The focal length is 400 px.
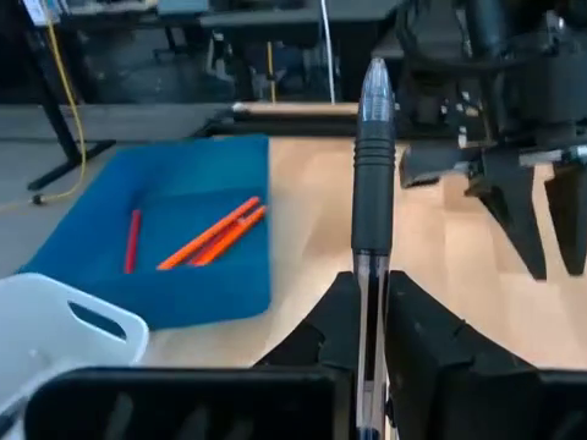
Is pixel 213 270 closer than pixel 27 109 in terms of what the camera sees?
Yes

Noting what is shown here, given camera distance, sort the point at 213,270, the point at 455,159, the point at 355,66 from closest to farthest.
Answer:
the point at 455,159 → the point at 213,270 → the point at 355,66

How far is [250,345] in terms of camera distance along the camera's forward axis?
1.032 feet

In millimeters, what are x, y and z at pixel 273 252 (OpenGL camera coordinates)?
(-20, -33, -412)

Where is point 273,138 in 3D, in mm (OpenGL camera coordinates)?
(-32, 135, -668)

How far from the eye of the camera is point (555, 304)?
0.305m

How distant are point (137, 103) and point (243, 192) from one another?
3548 mm

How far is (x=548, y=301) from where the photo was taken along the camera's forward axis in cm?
30.9

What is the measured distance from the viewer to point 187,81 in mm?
3399

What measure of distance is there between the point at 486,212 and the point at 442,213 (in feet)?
0.162

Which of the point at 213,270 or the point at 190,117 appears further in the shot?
the point at 190,117

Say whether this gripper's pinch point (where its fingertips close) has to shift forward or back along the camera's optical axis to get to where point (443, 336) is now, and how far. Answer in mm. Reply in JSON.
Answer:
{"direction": "back", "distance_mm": 41}

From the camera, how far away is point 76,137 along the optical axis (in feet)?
9.802

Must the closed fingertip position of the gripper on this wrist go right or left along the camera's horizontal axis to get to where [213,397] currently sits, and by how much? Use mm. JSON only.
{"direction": "left", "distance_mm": 29}

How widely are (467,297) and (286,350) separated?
305 mm

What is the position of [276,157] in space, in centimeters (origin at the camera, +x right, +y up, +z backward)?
(-2.3, 9.5, -60.9)

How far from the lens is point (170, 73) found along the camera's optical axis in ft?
11.176

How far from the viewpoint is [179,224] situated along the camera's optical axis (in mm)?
474

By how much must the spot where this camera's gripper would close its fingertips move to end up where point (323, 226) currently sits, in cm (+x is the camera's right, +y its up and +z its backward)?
(1.2, 1.3, -33.2)

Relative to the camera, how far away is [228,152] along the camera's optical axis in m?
0.508

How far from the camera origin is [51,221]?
2194mm

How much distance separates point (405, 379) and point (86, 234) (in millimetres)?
394

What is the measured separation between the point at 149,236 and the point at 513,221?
371 millimetres

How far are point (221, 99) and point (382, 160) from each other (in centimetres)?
349.4

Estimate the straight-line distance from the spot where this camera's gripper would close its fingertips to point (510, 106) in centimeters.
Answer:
18.8

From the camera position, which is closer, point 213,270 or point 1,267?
point 213,270

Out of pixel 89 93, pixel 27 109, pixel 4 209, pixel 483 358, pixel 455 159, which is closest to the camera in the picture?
pixel 483 358
